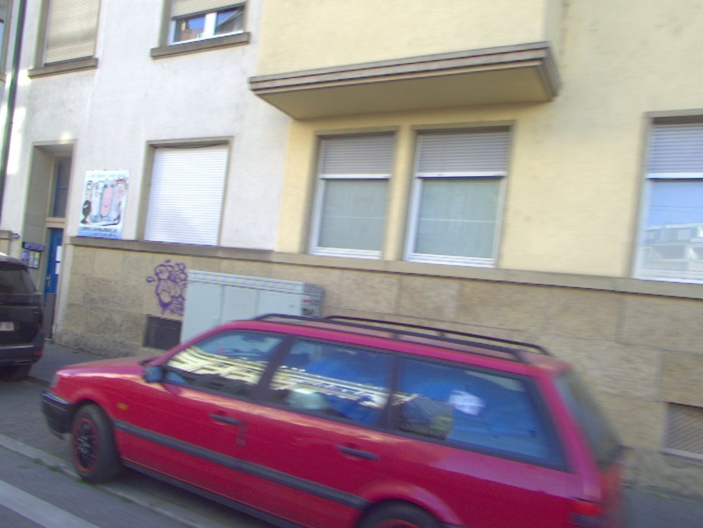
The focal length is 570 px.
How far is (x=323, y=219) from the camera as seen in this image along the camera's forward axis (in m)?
8.30

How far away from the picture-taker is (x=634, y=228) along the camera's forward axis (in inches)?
246

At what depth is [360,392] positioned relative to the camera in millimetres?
3406

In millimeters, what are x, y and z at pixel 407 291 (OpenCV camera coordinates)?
(688, 344, 7268)

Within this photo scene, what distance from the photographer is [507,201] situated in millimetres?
6859

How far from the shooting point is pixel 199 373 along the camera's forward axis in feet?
13.5

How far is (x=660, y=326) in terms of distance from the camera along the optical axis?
19.7 feet

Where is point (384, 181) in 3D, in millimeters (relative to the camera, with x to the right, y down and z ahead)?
(438, -1067, 7943)

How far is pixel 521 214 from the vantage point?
22.4 ft

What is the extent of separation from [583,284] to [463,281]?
4.30 ft

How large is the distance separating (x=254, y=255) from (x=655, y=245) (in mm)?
5073

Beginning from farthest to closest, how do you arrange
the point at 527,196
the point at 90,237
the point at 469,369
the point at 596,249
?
the point at 90,237, the point at 527,196, the point at 596,249, the point at 469,369

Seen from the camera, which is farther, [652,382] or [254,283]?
[254,283]

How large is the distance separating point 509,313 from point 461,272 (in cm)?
72

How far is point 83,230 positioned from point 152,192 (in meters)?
1.64

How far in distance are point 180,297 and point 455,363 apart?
665 centimetres

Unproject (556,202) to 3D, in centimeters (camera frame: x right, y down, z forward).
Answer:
(227, -65, 665)

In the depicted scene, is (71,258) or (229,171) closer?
(229,171)

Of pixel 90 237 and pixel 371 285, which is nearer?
pixel 371 285

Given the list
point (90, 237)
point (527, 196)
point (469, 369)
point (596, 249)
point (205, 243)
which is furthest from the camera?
point (90, 237)

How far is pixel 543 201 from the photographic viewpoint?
22.0 feet

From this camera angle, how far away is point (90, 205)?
10.3 meters

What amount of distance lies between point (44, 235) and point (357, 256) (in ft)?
24.3
